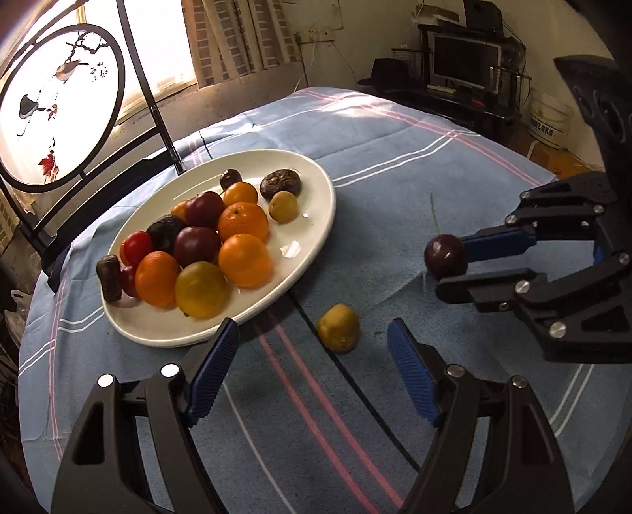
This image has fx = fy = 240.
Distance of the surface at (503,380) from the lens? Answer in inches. 4.1 inches.
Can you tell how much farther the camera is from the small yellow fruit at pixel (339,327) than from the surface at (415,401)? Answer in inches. 2.4 inches.
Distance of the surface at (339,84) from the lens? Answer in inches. 39.9 inches.
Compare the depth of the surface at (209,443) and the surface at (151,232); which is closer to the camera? The surface at (209,443).
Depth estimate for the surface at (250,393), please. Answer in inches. 5.3 inches.
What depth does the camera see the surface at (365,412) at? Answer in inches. 4.6 inches.
